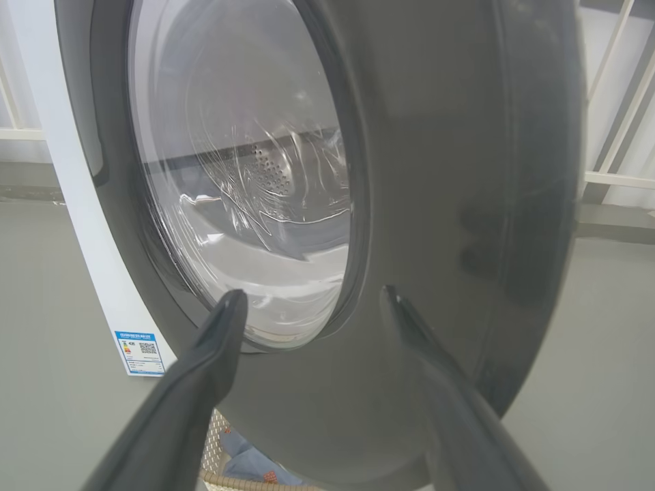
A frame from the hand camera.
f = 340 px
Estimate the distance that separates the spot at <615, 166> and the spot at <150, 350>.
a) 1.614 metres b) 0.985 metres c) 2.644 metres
a) 1.614 metres
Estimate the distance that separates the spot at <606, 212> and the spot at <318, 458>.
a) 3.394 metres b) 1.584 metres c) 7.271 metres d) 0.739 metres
b) 1.584 metres
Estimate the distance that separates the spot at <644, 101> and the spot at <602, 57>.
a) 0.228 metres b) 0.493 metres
a) 0.228 metres
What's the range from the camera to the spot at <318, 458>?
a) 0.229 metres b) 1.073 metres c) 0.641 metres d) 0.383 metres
a) 0.229 metres
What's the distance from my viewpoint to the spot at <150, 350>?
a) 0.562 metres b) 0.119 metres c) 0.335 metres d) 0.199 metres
a) 0.562 metres
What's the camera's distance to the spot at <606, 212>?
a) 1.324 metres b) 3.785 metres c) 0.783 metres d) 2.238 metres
a) 1.324 metres
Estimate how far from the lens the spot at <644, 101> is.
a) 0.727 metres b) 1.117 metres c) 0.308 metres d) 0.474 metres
b) 1.117 metres
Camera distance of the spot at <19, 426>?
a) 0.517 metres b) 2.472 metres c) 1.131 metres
a) 0.517 metres
